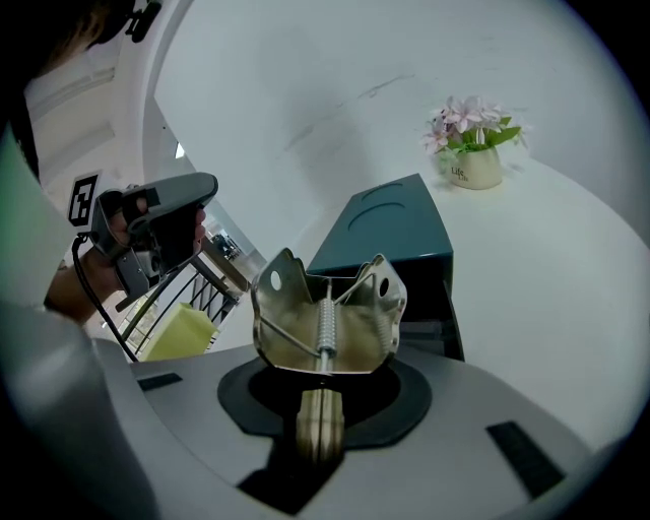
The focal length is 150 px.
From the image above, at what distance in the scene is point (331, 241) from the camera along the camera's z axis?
0.204 metres

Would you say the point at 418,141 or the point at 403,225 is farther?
the point at 418,141

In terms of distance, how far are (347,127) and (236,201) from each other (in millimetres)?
716

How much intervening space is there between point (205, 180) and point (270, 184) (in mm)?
566

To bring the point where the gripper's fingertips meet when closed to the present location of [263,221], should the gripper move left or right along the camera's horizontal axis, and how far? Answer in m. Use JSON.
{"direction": "left", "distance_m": 0.351}

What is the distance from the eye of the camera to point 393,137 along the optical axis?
34.4 centimetres

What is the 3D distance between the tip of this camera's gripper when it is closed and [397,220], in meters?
0.135

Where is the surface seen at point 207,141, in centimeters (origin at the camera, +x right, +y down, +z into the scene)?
(-60.6, -59.1, 54.3)

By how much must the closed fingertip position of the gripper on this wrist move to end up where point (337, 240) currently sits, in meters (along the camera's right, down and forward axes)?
(0.020, -0.076, 0.091)

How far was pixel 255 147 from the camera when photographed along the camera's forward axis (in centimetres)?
50.9

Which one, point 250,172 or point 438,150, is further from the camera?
point 250,172

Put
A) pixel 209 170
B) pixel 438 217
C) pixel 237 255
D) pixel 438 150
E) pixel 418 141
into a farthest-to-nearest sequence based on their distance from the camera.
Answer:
pixel 237 255, pixel 209 170, pixel 418 141, pixel 438 150, pixel 438 217

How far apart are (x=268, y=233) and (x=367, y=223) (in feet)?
2.575

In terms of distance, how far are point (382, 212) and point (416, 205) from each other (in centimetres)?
5.1

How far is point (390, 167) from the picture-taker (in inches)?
15.95

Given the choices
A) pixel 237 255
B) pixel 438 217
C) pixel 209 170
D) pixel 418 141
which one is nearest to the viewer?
pixel 438 217

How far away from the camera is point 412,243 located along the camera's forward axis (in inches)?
5.31

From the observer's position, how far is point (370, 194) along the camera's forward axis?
0.904 ft

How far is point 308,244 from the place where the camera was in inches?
18.02

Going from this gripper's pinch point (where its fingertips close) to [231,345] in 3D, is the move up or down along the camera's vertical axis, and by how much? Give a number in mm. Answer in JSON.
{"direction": "down", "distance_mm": 133}

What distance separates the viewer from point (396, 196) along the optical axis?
8.49 inches

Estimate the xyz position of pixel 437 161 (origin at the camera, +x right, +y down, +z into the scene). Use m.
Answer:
(0.311, -0.272, 0.336)

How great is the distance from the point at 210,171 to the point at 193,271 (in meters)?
2.144

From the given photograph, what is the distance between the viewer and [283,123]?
412 millimetres

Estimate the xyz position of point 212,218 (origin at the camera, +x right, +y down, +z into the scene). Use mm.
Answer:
(-3521, -1209, 3994)

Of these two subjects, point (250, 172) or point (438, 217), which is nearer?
point (438, 217)

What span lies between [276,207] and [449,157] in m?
0.683
